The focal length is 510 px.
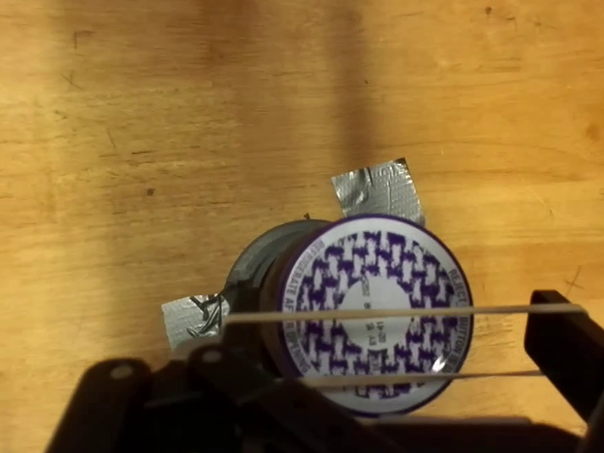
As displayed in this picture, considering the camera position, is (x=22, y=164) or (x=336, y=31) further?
(x=336, y=31)

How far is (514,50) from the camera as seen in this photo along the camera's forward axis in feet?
1.11

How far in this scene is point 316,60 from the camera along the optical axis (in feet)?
1.04

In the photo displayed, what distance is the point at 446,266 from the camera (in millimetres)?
166

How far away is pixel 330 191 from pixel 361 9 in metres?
0.12

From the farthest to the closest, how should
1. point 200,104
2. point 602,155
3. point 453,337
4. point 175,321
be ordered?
point 602,155, point 200,104, point 175,321, point 453,337

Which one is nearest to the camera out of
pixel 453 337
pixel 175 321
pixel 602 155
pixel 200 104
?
pixel 453 337

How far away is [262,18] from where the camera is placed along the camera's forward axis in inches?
12.46

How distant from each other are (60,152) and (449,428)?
266mm

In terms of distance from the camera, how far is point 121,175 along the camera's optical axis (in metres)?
0.29

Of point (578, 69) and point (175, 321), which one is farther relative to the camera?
point (578, 69)

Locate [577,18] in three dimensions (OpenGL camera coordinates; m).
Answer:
(0.187, 0.142, -0.348)

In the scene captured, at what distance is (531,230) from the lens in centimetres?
31.9

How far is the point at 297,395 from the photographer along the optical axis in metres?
0.09

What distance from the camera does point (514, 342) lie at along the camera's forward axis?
306 mm

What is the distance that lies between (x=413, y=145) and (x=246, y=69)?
0.372 feet

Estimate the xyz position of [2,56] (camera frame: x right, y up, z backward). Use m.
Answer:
(-0.172, 0.098, -0.291)

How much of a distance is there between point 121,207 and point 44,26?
117mm

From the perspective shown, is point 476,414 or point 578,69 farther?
point 578,69

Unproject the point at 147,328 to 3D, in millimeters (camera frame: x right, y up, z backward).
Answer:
(-85, -57, -279)

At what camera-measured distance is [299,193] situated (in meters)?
0.30

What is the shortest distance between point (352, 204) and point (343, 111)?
0.06 meters

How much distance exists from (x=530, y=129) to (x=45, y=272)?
307 millimetres
